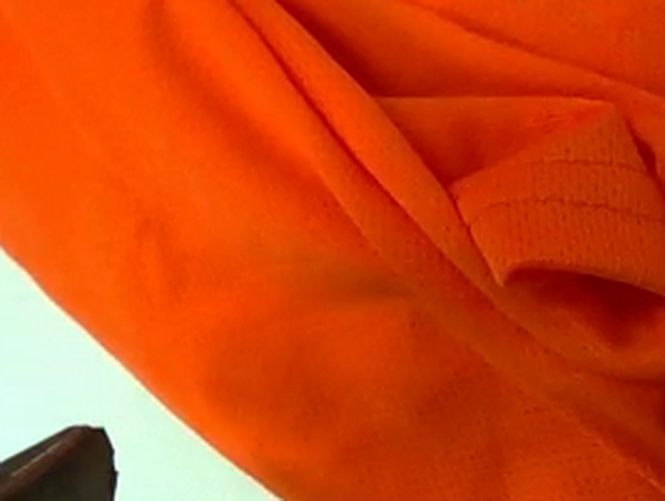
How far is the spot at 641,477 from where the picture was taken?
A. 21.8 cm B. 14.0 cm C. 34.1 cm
B
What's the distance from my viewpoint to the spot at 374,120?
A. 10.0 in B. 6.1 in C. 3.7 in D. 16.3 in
B
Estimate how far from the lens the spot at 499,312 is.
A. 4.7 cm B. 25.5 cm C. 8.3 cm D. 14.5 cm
D
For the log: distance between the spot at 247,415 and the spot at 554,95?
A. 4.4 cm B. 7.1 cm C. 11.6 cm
B
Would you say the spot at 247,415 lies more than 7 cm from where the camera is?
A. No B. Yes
B
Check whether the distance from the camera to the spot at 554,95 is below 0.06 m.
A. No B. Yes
A
